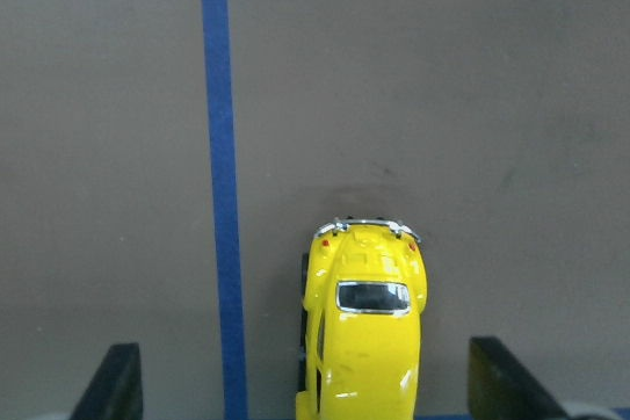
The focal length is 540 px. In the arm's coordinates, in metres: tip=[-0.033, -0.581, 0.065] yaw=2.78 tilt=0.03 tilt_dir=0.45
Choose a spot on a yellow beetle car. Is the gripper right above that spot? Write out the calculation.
Yellow beetle car: pixel (363, 265)
Where the gripper would land: (294, 278)
Gap right in the picture ≈ 0.024 m
Gap up in the picture ≈ 0.015 m
Picture right, in the arm's axes = (cos(yaw), sin(yaw)) = (cos(2.78), sin(2.78)) = (-0.935, 0.354)
Picture up, in the arm's axes = (-sin(yaw), cos(yaw)) = (-0.354, -0.935)
Move = gap right * picture right + gap up * picture up = 0.024 * (-0.935, 0.354) + 0.015 * (-0.354, -0.935) = (-0.028, -0.006) m
New position = tip + move = (-0.033, -0.581) + (-0.028, -0.006) = (-0.061, -0.587) m
Length of the move = sqrt((-0.028)^2 + (-0.006)^2) = 0.029 m
Lined up (within 0.02 m)? 0.029 >= 0.02, so no
